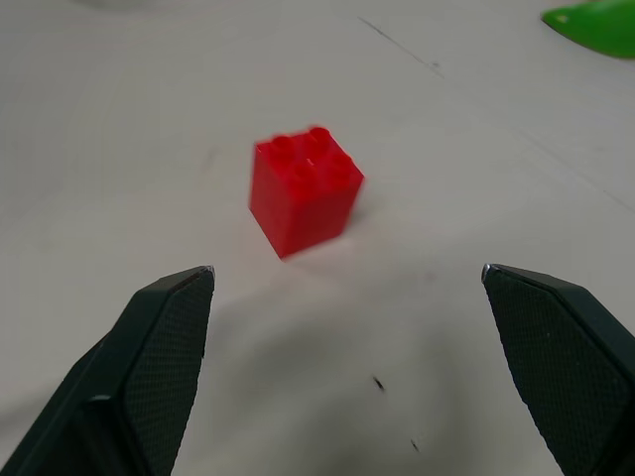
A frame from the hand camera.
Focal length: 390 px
depth offset the spot at pixel [212, 162] relative to the spot at pixel [274, 283]: 2.9 centimeters
Euclidean distance the red cube at [303, 190] to the spot at pixel [251, 215]: 4.1 centimeters
est. distance the spot at pixel [181, 313] to the spot at pixel [274, 283]: 6.9 centimeters
the red cube at [303, 190] camera range: 13.0 centimeters
the spot at pixel [331, 302] / the spot at pixel [565, 400] distance: 8.4 centimeters
